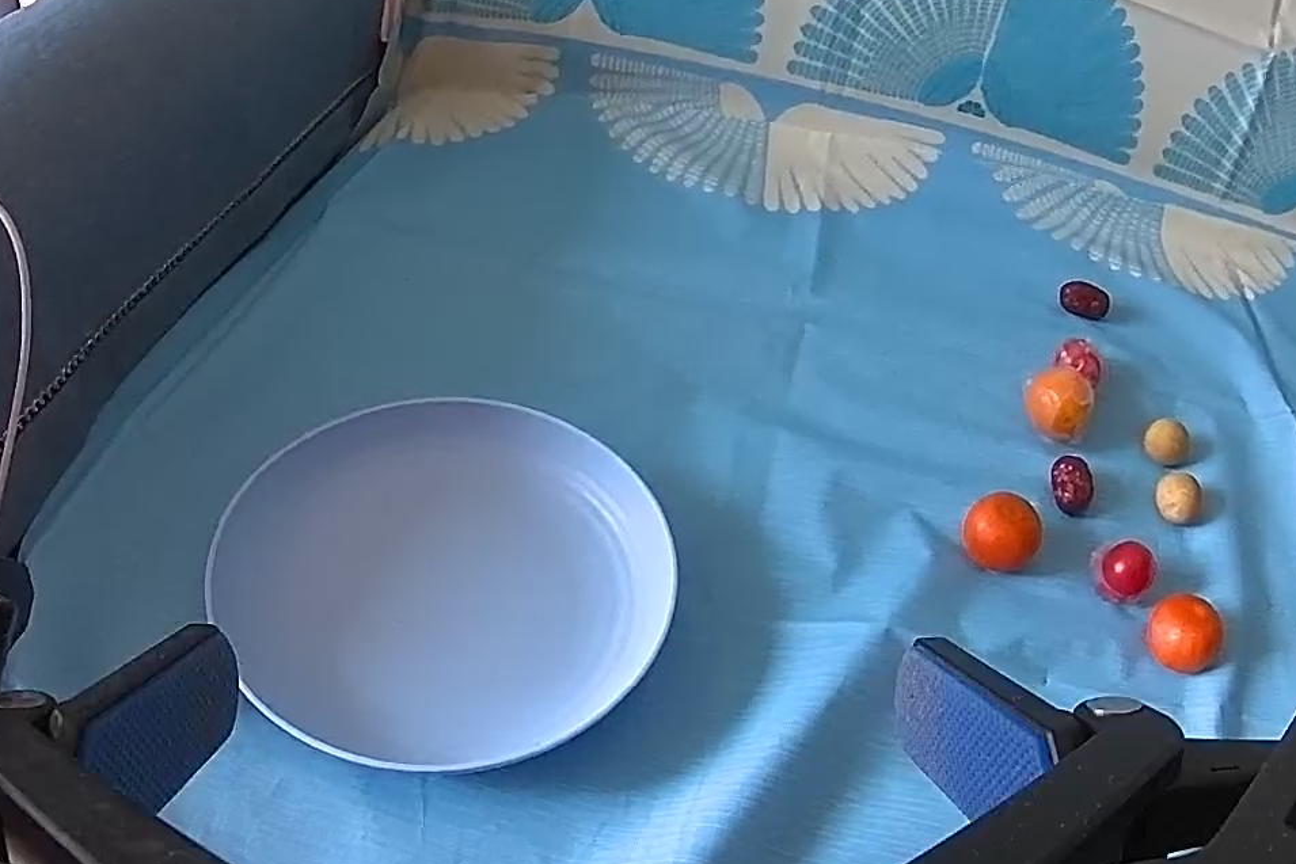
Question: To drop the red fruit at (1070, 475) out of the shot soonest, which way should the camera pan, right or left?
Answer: Left

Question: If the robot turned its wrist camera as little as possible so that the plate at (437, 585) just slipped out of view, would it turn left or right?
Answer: Right

